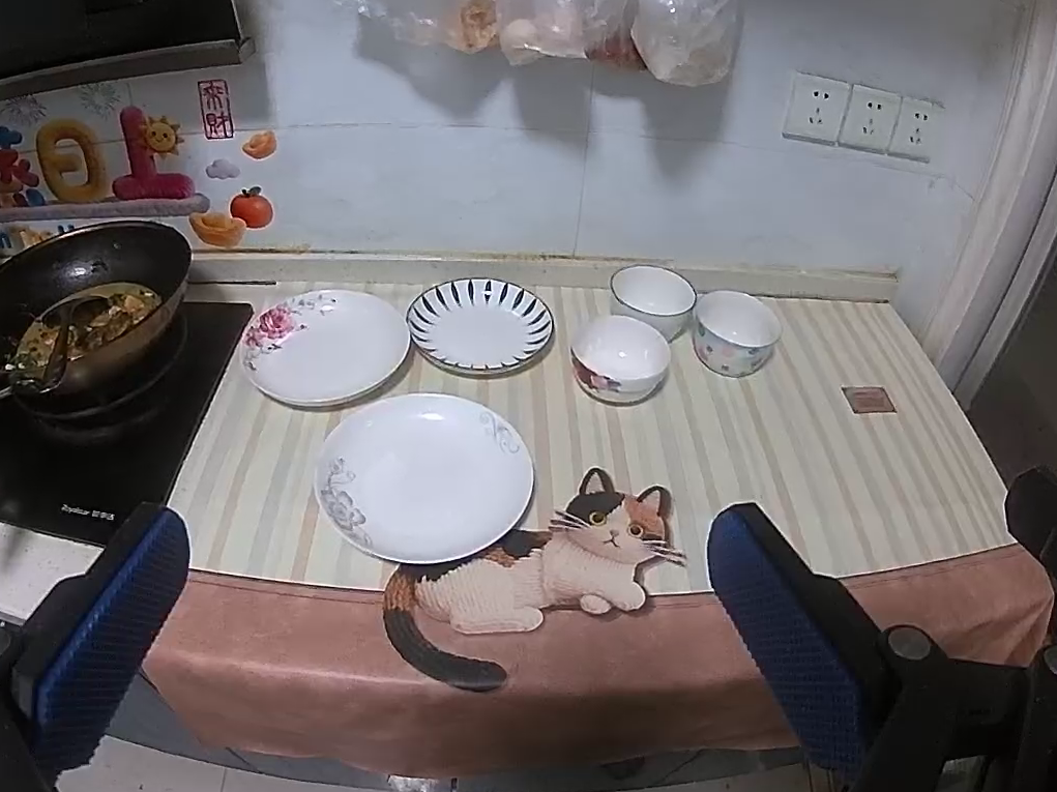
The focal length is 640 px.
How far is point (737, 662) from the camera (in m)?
0.47
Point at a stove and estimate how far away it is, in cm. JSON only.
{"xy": [28, 438], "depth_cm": 67.5}
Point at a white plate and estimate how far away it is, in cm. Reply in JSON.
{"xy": [427, 476], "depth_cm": 65.8}
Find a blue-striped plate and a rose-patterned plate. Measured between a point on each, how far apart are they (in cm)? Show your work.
Blue-striped plate: pixel (480, 326), depth ≈ 86.3 cm
Rose-patterned plate: pixel (328, 347), depth ≈ 83.3 cm
Gap across the image ≈ 20.4 cm
Depth gap = 86.3 − 83.3 = 3.0 cm
Total distance = √(gap across the image² + depth gap²) = √(20.4² + 3.0²) = 20.6 cm
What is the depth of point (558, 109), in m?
0.77
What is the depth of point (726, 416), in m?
0.72
